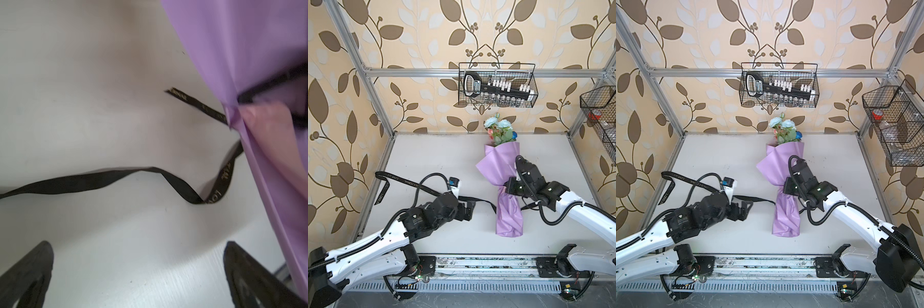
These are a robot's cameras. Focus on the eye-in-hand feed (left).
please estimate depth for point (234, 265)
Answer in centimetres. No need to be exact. 9 centimetres
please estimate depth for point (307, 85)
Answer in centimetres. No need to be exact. 18 centimetres
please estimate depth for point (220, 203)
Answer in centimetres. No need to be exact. 33 centimetres
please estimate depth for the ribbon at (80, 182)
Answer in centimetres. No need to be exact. 25 centimetres
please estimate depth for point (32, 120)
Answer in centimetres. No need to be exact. 26 centimetres
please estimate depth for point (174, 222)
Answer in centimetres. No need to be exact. 29 centimetres
